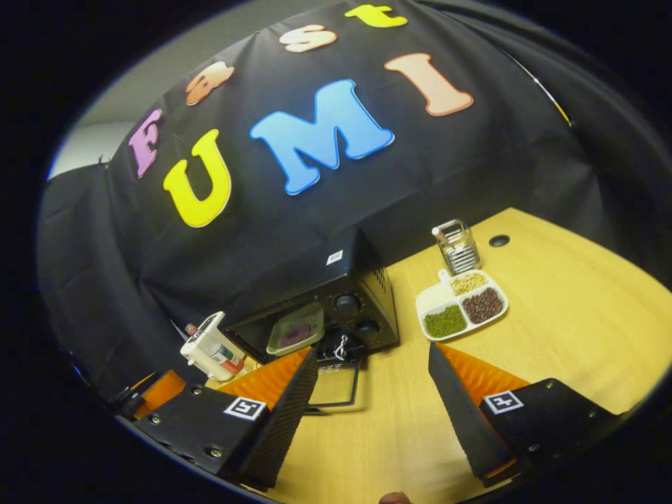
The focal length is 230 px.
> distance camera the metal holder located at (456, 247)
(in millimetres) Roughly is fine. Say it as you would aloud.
Four hundred fourteen millimetres.
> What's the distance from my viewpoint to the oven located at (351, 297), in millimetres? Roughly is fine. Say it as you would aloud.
Three hundred sixteen millimetres.
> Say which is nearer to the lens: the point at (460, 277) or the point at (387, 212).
The point at (460, 277).
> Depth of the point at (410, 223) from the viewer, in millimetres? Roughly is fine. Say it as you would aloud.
Five hundred seventy-five millimetres.
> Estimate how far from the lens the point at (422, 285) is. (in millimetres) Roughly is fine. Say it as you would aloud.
Four hundred seventy-two millimetres.
